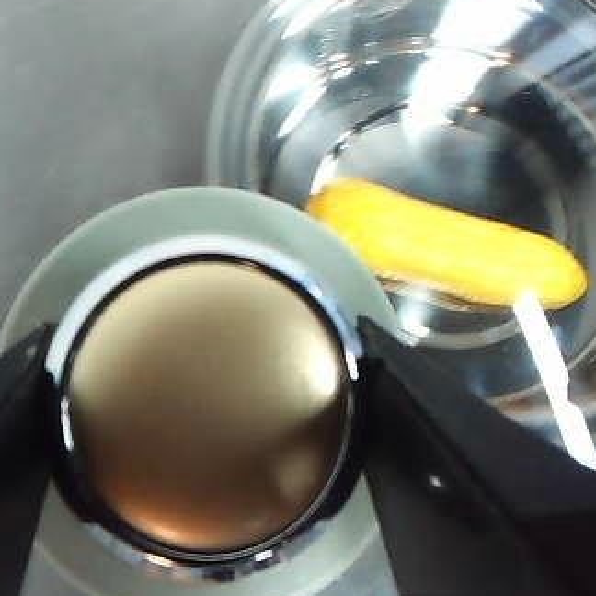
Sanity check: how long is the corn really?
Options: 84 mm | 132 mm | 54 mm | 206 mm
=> 132 mm
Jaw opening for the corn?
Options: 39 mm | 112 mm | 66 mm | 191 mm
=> 39 mm
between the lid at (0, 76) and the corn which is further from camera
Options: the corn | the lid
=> the lid
